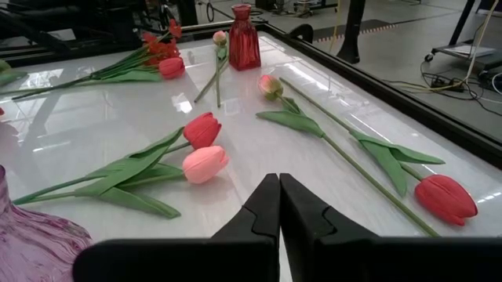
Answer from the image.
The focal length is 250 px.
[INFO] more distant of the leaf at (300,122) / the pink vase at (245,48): the pink vase
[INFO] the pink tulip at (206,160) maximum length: 4.5 centimetres
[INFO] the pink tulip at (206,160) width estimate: 3.0 centimetres
